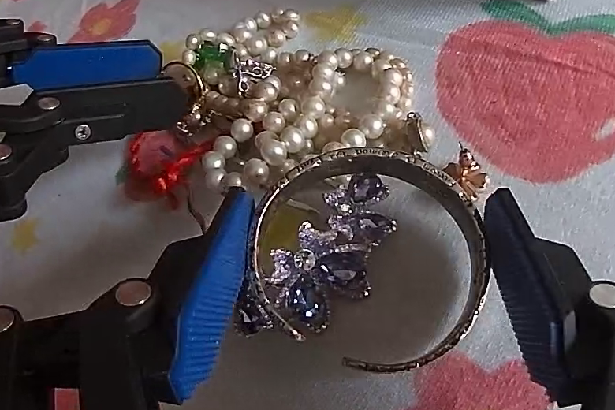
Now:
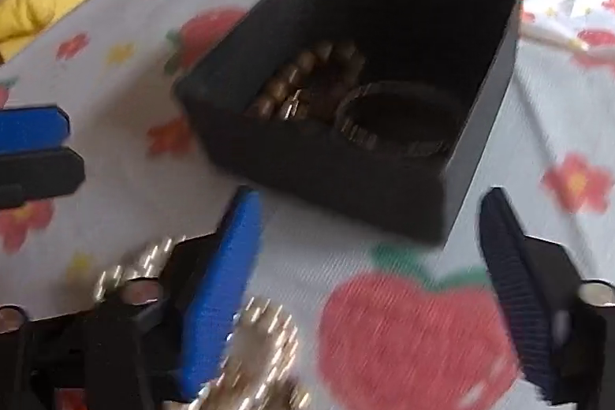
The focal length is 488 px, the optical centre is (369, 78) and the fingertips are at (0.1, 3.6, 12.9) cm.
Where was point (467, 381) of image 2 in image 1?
[601, 114]
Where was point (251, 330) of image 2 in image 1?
[364, 74]
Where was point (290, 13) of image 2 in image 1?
out of view
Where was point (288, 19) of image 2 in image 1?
out of view
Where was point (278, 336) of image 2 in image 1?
[394, 75]
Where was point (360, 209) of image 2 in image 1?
out of view
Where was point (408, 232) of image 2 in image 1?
out of view
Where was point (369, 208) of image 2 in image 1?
out of view
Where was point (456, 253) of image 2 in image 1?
[571, 3]
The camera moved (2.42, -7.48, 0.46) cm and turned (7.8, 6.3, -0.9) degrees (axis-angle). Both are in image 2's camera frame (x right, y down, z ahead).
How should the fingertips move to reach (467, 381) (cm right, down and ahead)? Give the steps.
In image 1: (601, 114)
Lens distortion: too large to triangulate
Estimated depth ~ 14.6 cm
Right of the camera ~ 3.5 cm
Down from the camera ~ 10.8 cm
Offset = (right, down, depth) - fingertips = (3.5, 10.8, 14.6) - (0.1, 3.6, 12.9) = (3.4, 7.2, 1.7) cm
Between the fingers? no
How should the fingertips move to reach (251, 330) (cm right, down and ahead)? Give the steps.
In image 1: (364, 74)
Lens distortion: too large to triangulate
Estimated depth ~ 16.2 cm
Right of the camera ~ -4.5 cm
Down from the camera ~ 9.5 cm
Offset = (right, down, depth) - fingertips = (-4.5, 9.5, 16.2) - (0.1, 3.6, 12.9) = (-4.6, 5.9, 3.3) cm
Between the fingers? no
